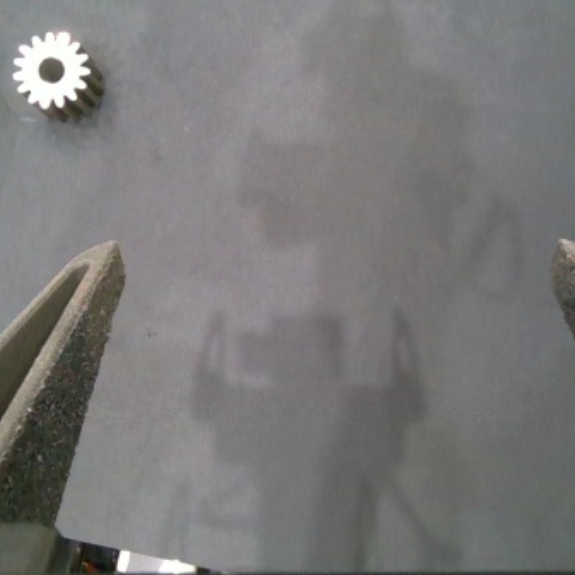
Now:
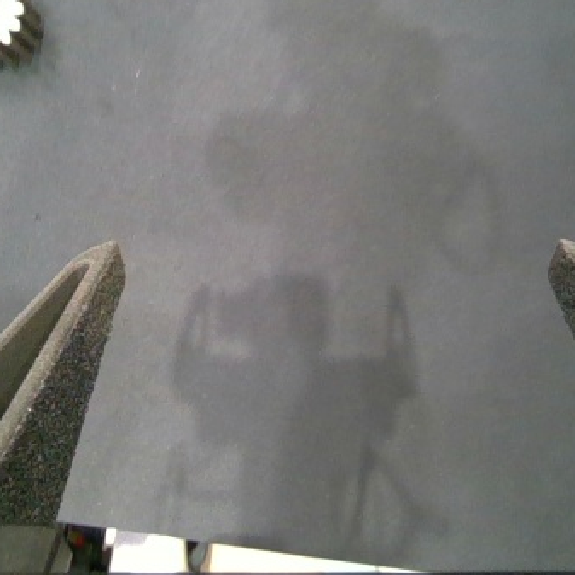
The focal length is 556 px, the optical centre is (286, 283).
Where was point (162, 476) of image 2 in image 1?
[187, 504]
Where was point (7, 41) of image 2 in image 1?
[73, 97]
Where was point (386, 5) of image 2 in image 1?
[413, 77]
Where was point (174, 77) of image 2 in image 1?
[219, 134]
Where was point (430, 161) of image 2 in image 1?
[451, 218]
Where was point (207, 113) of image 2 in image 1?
[246, 167]
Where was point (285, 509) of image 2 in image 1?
[302, 542]
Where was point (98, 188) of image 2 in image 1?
[143, 231]
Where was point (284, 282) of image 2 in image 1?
[310, 325]
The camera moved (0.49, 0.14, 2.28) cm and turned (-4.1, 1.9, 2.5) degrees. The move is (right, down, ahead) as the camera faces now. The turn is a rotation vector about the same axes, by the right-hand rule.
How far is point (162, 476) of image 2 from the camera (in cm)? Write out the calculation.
Match in image 1: (187, 504)
Lens distortion: small
With the camera's turn undone = (187, 504) rotated by (4.1, -1.9, -2.5) degrees = (179, 465)
Shift in x = 179 - 162 = 17 px
Pixels from centre = 179 - 286 = -107 px
Depth = (focal length * move right - pixels from centre * move ahead) / shift = (556 * 0.49 - (-107) * 2.28) / 17 = (272.44 - (-243.96)) / 17 = 516.4 / 17 = 30.4 cm
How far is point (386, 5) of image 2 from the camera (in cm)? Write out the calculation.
Match in image 1: (413, 77)
Lens distortion: small
With the camera's turn undone = (413, 77) rotated by (4.1, -1.9, -2.5) degrees = (387, 27)
Shift in y = 27 - 5 = 22 px
Pixels from centre = 27 - 283 = -256 px
Depth = (focal length * move down - pixels from centre * move ahead) / shift = (556 * 0.14 - (-256) * 2.28) / 22 = (77.84 - (-583.68)) / 22 = 661.52 / 22 = 30.1 cm
